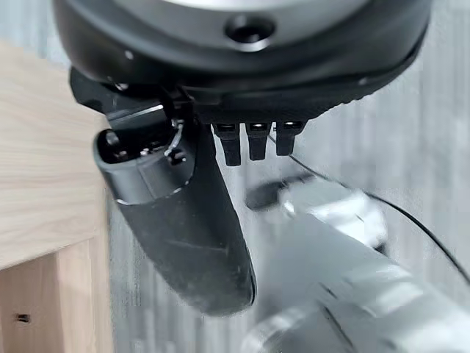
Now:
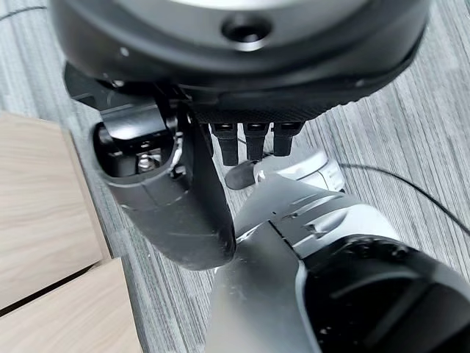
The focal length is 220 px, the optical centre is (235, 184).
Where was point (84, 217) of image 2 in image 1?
[92, 188]
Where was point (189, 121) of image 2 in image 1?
on the gripper
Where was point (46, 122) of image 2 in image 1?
hidden
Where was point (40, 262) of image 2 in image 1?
[39, 230]
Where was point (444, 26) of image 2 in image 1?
out of view
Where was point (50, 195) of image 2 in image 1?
[65, 159]
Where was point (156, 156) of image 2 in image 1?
moved
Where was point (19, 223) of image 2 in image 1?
[28, 184]
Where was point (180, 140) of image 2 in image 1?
moved
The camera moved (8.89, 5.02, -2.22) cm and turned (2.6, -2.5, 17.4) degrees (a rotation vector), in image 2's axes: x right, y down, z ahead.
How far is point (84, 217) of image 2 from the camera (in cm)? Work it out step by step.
Same point in image 1: (92, 188)
Lens distortion: small
Corrected for the turn = (92, 188) rotated by (-2.6, 2.5, -17.4) degrees = (113, 238)
Disparity in x = 113 - 84 = 29 px
Pixels from centre = 113 - 235 = -122 px
Depth = (focal length * move right - pixels from centre * move ahead) / disparity = (220 * 8.89 - (-122) * (-2.22)) / 29 = (1955.8 - 270.84) / 29 = 1684.96 / 29 = 58.1 cm
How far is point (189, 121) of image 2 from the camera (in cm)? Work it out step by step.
Same point in image 1: it moves with the camera, so can't triangulate
Depth by eye ≈ 5.9 cm
